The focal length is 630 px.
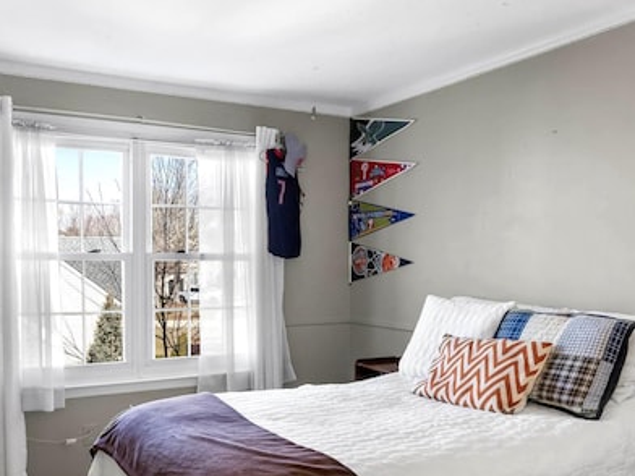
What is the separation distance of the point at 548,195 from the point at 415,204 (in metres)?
1.00

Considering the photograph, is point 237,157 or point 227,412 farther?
point 237,157

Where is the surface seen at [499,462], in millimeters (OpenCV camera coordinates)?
(589, 727, 2008)

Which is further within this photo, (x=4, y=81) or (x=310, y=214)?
(x=310, y=214)

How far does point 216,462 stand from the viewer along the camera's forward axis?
1.89 meters

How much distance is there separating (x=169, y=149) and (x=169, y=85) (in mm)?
403

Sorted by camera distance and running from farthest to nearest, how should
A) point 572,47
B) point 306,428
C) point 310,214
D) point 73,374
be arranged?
point 310,214 > point 73,374 > point 572,47 > point 306,428

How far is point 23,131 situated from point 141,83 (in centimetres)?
77

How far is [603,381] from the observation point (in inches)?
94.9

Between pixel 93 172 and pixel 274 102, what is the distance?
4.32 ft

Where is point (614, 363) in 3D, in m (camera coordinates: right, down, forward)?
(1.16, 0.49, 2.44)

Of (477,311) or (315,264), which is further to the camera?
(315,264)

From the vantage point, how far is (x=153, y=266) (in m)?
3.99

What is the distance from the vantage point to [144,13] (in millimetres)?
2862

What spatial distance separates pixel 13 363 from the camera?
11.1 feet

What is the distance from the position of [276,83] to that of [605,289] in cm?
229

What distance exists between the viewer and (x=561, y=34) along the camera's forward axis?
10.2ft

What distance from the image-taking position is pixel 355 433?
87.4 inches

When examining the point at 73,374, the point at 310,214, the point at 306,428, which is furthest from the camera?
the point at 310,214

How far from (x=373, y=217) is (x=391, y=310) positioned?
0.67 metres

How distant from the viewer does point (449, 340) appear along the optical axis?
9.64ft

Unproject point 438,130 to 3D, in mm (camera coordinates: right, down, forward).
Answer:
(737, -656, 3882)

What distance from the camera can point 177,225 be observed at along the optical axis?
408cm
